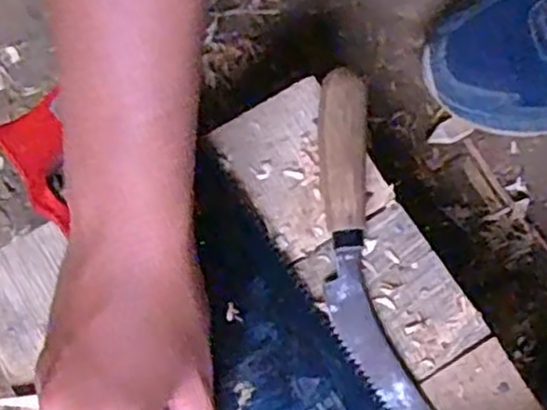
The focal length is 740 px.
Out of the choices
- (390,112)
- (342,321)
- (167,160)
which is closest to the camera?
(167,160)

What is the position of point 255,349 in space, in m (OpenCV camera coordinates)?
(-0.009, 0.075, 0.382)

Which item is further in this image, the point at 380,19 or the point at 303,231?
the point at 380,19

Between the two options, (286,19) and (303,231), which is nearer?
(303,231)

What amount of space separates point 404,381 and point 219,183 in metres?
0.147

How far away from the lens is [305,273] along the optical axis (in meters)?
0.399

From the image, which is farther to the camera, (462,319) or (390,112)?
(390,112)

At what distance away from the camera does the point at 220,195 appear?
1.340 feet

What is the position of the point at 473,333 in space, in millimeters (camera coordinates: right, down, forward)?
(109, 70, 398)

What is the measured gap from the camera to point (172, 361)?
308mm

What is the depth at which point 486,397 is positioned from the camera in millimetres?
385

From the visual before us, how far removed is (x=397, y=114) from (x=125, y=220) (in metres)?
0.294

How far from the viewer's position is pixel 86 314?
0.307 m

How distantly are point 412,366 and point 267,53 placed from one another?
0.267 m

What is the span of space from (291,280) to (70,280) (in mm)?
126

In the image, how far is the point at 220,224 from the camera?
1.322 feet

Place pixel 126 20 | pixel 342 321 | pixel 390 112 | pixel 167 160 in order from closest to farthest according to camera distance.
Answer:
pixel 126 20 → pixel 167 160 → pixel 342 321 → pixel 390 112

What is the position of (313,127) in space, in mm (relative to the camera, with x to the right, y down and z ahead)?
(23, -44, 425)

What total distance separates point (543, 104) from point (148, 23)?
323 mm

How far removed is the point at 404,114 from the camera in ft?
1.774

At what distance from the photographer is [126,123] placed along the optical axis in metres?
0.282

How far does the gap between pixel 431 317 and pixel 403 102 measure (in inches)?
7.90

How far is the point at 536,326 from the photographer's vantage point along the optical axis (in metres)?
0.493
